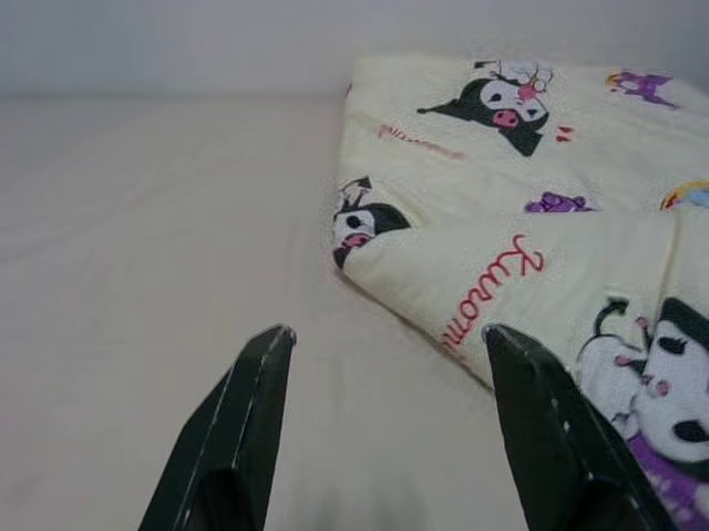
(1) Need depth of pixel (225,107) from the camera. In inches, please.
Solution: 36 in
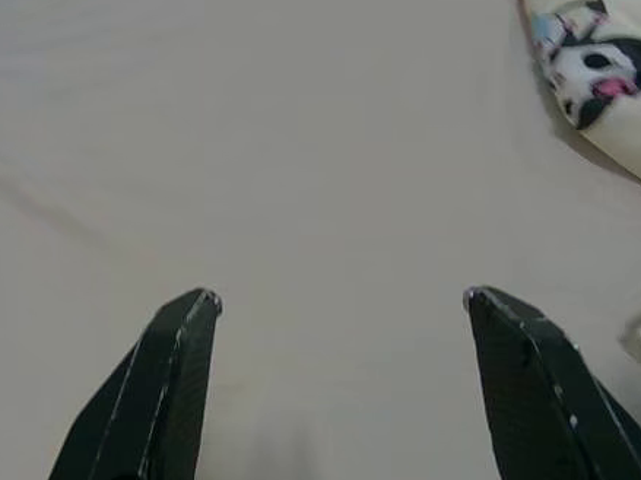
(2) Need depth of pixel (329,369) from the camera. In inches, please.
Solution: 16 in
